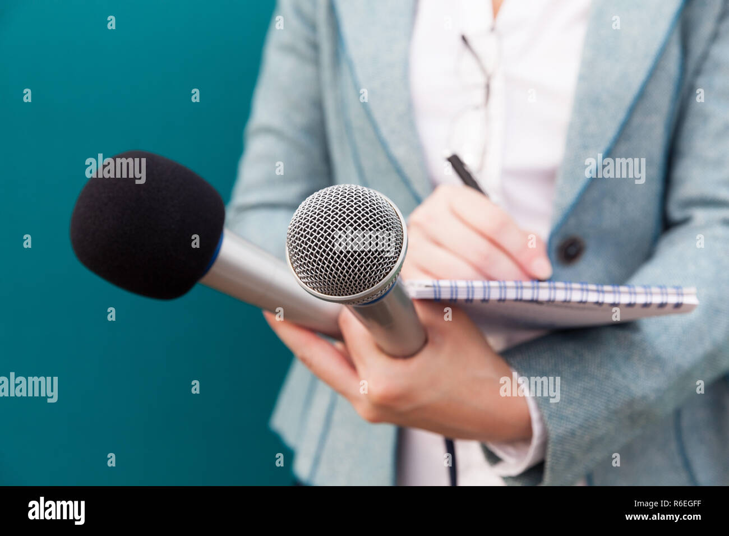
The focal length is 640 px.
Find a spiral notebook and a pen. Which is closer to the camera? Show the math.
Spiral notebook: pixel (554, 301), depth ~ 35.3 cm
Pen: pixel (464, 172), depth ~ 43.3 cm
Compare the depths: 35.3 < 43.3
Closer: spiral notebook
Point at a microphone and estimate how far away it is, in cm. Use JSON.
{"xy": [180, 240], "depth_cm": 32.3}
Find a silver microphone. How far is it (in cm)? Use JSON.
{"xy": [356, 260], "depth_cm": 26.0}
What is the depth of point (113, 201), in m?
0.322
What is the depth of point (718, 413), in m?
0.609
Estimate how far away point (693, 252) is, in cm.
51.3
